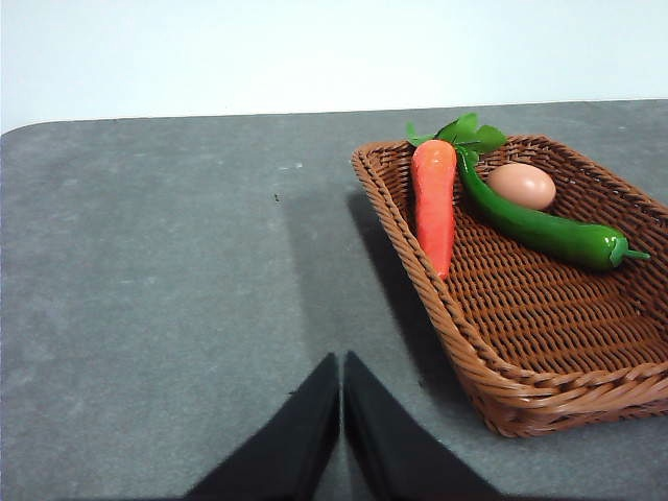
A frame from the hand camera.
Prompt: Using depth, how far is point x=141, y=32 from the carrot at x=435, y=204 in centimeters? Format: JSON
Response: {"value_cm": 49.4}

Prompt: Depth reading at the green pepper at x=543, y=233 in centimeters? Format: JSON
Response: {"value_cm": 36.0}

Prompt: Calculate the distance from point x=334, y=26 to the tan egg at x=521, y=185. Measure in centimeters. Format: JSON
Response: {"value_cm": 40.0}

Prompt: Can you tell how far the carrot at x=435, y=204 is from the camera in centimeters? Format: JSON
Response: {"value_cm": 36.5}

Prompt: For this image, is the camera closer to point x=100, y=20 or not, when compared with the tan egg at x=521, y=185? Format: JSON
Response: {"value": false}

